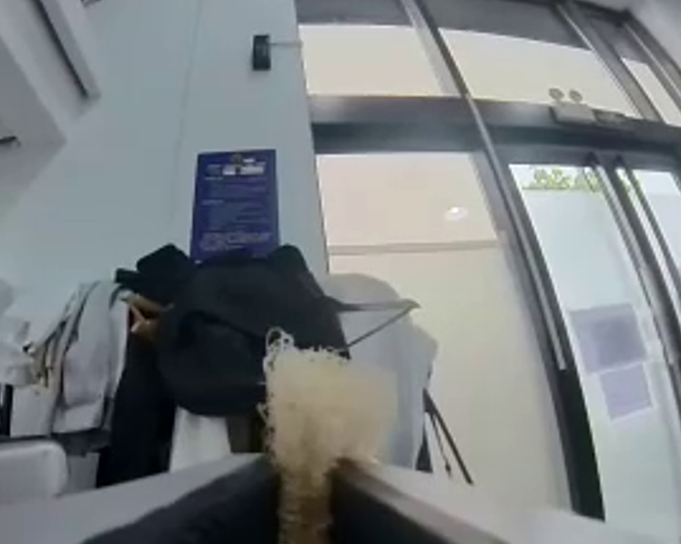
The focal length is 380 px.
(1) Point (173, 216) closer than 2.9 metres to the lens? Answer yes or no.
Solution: Yes
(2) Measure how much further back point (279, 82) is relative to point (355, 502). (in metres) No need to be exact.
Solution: About 1.5 metres
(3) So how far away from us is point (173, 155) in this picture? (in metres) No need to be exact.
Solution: About 1.3 metres
